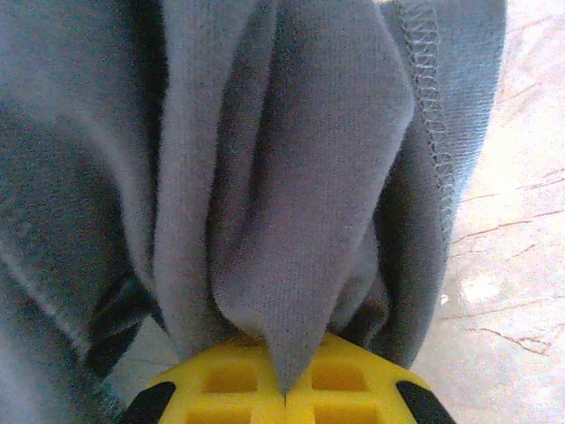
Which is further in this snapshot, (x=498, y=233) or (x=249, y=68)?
(x=498, y=233)

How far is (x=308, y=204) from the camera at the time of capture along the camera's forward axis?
6.1cm

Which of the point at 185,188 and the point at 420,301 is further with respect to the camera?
the point at 420,301

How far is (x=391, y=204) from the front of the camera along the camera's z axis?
0.077 m

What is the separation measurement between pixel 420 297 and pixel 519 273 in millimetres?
30

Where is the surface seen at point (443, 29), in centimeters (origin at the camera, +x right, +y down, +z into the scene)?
(3.4, -3.8, 7.0)

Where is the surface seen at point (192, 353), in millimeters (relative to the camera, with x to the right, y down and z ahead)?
(-19, 31, 77)

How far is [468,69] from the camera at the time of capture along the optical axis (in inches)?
2.83

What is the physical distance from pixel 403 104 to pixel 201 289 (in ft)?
0.168

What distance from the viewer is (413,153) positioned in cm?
7.2

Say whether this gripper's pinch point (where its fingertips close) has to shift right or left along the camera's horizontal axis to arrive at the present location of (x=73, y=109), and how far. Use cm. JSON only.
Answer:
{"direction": "left", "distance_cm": 3.8}

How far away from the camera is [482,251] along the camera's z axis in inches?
3.47

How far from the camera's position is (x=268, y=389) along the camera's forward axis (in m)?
0.062

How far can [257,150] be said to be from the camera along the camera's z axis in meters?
0.065

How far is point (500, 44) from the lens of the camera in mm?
72

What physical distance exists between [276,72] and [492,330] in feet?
0.287

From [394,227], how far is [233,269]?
0.124 ft

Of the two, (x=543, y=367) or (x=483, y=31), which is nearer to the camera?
(x=483, y=31)

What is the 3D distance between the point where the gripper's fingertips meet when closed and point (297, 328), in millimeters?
33

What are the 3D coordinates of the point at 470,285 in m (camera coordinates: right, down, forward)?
(0.051, 0.019, 0.091)

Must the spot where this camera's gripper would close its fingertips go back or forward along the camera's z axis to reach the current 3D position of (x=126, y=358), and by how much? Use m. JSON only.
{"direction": "forward", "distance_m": 0.028}

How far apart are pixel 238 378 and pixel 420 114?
2.58 inches

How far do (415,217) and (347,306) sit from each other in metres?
0.025

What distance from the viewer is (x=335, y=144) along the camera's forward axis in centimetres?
5.9

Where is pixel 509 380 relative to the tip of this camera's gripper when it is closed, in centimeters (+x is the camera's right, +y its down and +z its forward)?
(6.4, 1.2, 0.4)
